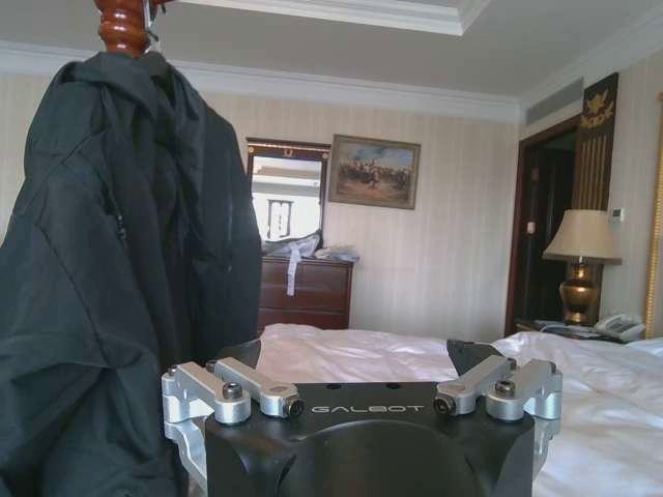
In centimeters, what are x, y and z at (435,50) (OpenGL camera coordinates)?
(76.0, 153.3, -305.2)

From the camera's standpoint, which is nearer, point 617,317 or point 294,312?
point 617,317

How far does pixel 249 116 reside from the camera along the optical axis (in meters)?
3.638

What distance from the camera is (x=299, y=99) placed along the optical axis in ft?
12.068

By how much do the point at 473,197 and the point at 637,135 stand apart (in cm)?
148.8

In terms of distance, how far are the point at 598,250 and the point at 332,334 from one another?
1.776m

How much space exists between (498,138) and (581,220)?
5.335ft

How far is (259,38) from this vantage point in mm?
3035

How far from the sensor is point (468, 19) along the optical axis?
2.672m

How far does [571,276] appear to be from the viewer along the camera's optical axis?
262.2cm

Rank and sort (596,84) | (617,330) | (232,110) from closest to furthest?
(617,330)
(596,84)
(232,110)

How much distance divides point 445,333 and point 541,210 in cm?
144.7

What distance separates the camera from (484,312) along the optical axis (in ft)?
12.811

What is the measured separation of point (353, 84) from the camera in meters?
3.718

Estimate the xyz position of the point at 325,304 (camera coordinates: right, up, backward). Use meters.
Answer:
(-0.068, -0.406, -3.263)

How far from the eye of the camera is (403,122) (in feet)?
12.393

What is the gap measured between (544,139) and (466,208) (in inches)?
34.14

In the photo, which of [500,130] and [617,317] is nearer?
[617,317]

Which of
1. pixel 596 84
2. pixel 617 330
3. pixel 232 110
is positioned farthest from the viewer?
pixel 232 110

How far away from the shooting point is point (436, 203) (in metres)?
3.834

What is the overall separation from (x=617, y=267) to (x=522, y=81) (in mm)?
1809

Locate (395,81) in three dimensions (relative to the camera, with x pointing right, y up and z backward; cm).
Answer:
(54.5, 155.1, -365.2)
